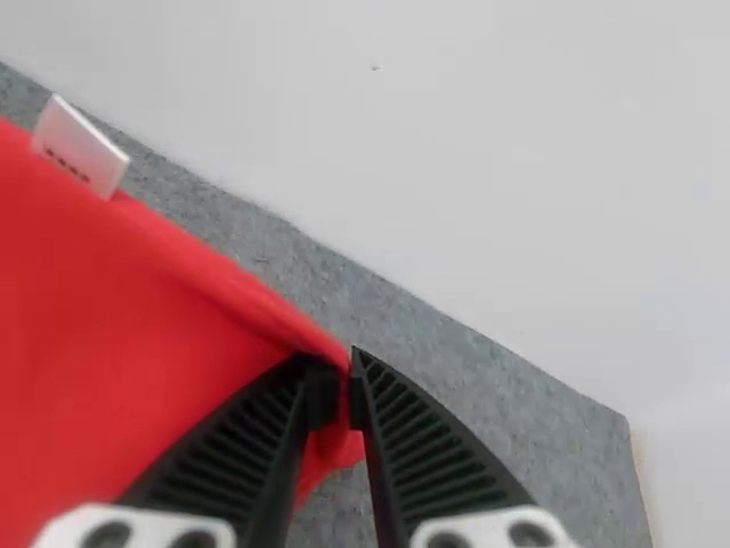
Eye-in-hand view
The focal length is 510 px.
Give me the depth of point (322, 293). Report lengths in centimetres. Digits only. 34.7
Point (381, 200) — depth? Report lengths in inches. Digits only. 13.6
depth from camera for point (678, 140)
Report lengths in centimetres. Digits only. 28.1
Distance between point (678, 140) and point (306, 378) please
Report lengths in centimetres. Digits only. 26.1
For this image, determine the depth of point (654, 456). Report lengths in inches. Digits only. 18.6
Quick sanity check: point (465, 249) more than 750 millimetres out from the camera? No.
